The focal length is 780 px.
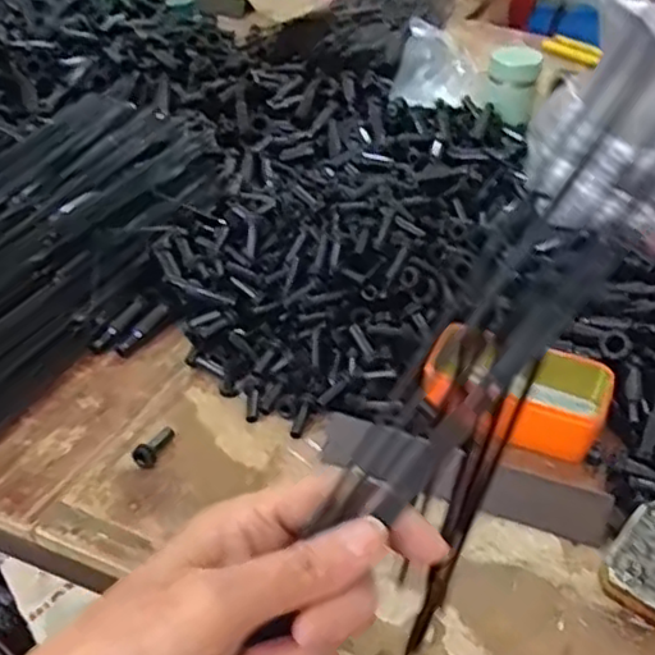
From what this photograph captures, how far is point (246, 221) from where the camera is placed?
0.725 m

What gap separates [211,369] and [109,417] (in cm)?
9.1

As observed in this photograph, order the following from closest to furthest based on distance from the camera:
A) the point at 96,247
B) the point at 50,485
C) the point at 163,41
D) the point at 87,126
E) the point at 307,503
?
the point at 307,503, the point at 50,485, the point at 96,247, the point at 87,126, the point at 163,41

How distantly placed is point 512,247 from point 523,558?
305 mm

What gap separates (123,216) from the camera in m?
0.743

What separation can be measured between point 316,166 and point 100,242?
0.282m

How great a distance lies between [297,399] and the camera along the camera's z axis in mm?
640

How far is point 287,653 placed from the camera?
25.3 centimetres

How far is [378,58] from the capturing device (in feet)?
3.558

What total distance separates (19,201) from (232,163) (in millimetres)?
230

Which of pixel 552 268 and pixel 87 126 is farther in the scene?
pixel 87 126

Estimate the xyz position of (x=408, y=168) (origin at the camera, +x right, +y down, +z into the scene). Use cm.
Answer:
(8.8, -16.9, 84.7)

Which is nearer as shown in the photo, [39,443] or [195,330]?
[39,443]

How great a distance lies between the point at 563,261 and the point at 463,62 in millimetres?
432

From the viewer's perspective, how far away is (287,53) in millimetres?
1127

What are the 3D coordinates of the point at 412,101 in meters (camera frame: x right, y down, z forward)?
(0.113, -0.294, 1.049)

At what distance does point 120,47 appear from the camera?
106.6cm

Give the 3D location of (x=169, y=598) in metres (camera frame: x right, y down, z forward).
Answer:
(-0.049, 0.084, 0.238)

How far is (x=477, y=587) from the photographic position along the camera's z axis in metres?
0.508

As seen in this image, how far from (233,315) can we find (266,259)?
0.211ft

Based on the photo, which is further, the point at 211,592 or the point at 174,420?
the point at 174,420

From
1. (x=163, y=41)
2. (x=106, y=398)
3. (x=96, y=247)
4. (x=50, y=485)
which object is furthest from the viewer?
(x=163, y=41)

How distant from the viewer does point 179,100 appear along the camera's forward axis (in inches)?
38.92
